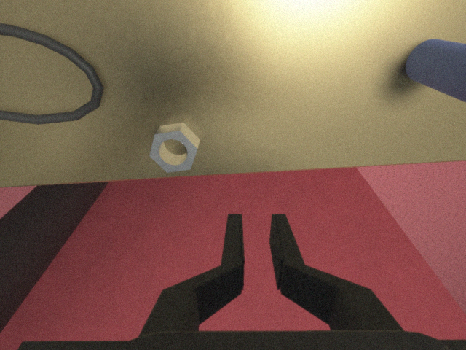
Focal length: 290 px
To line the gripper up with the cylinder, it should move eight centimetres to the right and five centimetres up.
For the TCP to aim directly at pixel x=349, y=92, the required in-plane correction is six centimetres to the right and three centimetres up.
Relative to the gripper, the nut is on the left.
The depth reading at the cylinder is thirteen centimetres.
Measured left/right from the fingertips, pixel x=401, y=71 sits eight centimetres to the right.
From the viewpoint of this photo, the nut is eighteen centimetres away.
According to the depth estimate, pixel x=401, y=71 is sixteen centimetres from the camera.
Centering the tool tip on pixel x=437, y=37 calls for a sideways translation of ten centimetres to the right.
